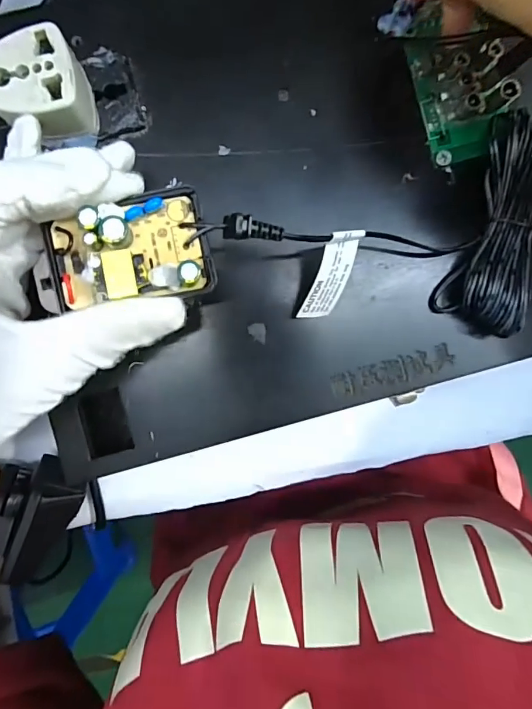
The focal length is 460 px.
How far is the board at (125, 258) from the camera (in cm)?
16.5
